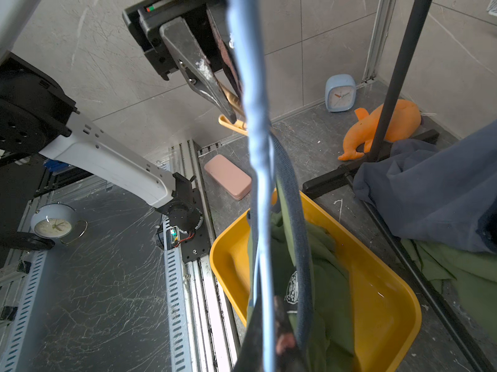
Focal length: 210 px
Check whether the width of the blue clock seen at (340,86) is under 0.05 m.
nope
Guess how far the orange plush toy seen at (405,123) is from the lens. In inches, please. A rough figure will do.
Somewhere near 21 in.
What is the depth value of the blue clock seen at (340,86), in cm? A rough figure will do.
64 cm from the camera.
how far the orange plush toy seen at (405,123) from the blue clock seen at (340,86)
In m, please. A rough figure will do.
Looks like 0.22 m.
